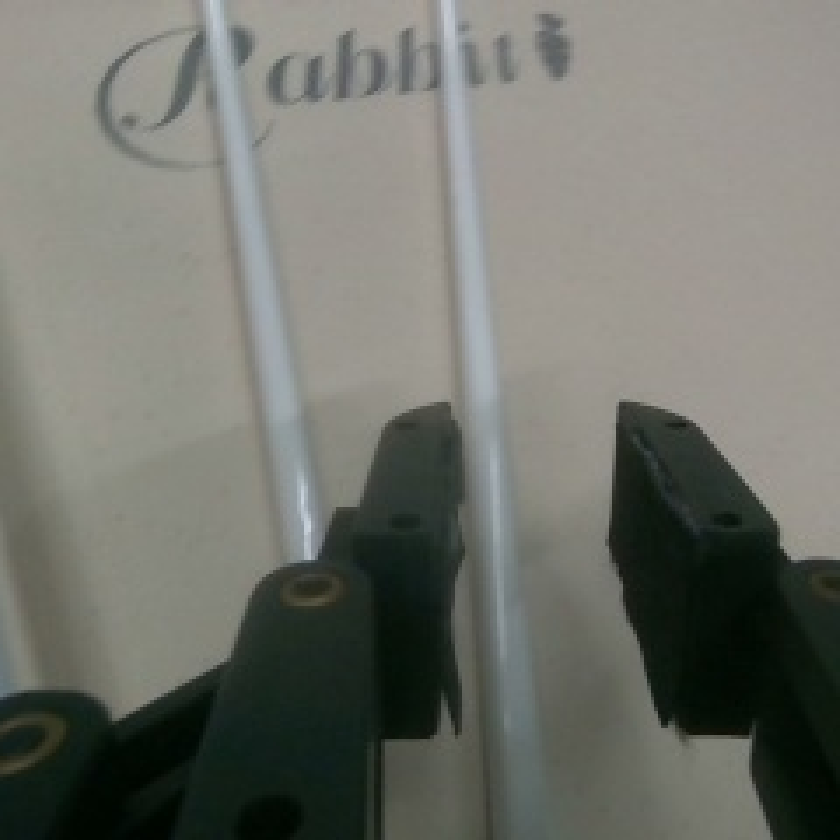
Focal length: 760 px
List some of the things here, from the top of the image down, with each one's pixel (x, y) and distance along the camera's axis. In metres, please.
- white plastic stick: [288, 449], 0.116 m
- white plastic stick: [516, 775], 0.108 m

